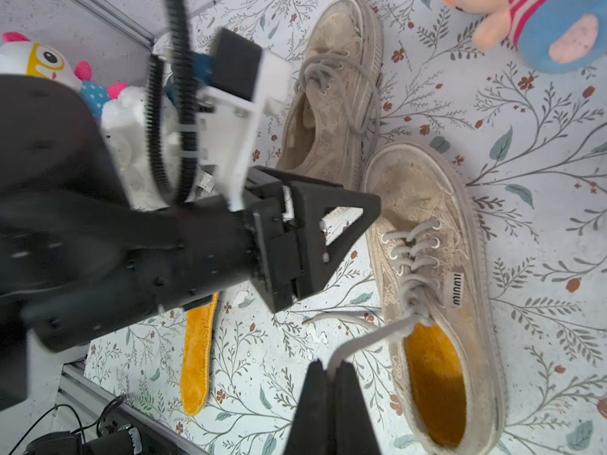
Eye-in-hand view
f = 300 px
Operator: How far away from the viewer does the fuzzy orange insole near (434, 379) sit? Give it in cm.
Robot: 22.1 centimetres
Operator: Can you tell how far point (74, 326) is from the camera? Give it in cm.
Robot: 15.6 centimetres
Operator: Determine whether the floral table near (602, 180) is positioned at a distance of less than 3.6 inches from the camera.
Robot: no
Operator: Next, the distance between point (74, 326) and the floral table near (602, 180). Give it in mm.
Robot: 360 millimetres
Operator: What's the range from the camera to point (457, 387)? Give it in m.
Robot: 0.212 metres
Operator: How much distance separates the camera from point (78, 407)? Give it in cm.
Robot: 63.5 centimetres
